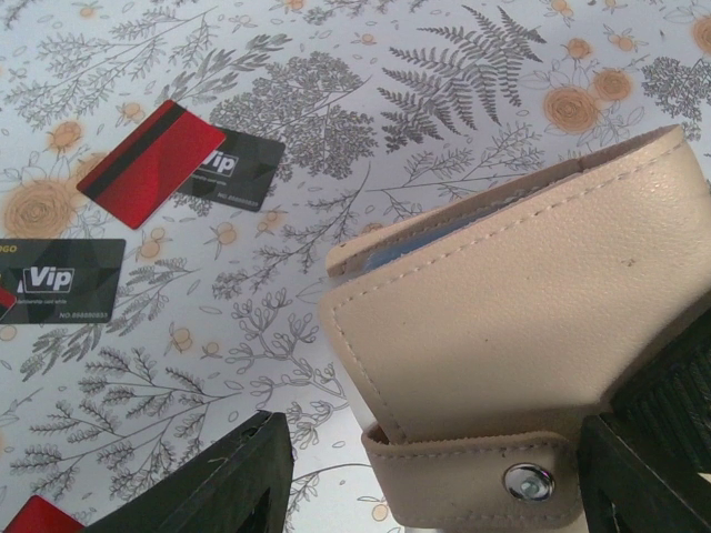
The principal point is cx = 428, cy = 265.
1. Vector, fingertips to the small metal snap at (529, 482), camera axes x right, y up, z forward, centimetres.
(1.8, -0.9, 0.1)
